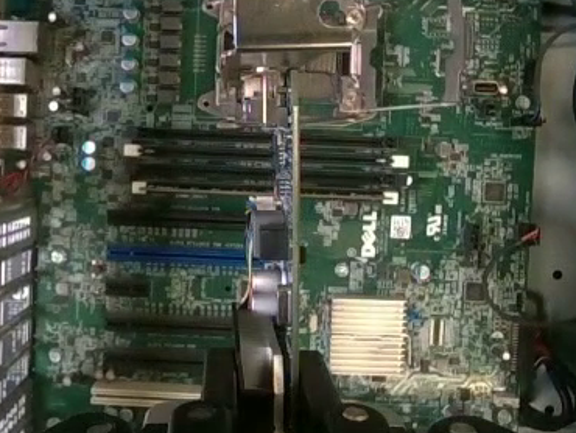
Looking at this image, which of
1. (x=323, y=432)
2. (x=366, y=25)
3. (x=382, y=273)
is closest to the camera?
(x=323, y=432)

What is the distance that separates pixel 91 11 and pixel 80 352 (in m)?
0.199

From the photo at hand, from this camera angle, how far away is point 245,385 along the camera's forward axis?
132 millimetres

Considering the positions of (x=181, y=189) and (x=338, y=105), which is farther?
(x=338, y=105)

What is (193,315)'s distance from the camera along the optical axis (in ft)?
1.166

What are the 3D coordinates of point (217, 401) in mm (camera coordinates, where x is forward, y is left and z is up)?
(120, 14, -36)

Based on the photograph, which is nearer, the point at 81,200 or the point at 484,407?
the point at 81,200

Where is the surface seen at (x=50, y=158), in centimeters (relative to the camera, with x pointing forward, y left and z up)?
(33.1, 13.3, 3.3)

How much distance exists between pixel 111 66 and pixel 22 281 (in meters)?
0.131

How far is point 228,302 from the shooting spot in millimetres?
357

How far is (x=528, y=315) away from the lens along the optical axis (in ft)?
1.245

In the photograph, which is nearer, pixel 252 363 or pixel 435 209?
pixel 252 363

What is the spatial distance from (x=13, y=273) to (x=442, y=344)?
243 millimetres

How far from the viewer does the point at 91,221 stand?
1.137 feet

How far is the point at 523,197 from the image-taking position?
365mm

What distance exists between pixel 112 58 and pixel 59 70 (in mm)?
32

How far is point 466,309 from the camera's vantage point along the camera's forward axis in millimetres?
368

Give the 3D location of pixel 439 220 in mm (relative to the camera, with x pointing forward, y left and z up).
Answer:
(362, -86, -2)

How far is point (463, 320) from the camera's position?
0.368 m

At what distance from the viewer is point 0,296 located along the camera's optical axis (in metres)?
0.294

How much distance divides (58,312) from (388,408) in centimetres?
20.0

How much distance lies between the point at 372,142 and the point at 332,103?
0.032 meters

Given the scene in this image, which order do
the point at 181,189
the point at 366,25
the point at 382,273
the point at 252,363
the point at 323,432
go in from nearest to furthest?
1. the point at 323,432
2. the point at 252,363
3. the point at 181,189
4. the point at 366,25
5. the point at 382,273
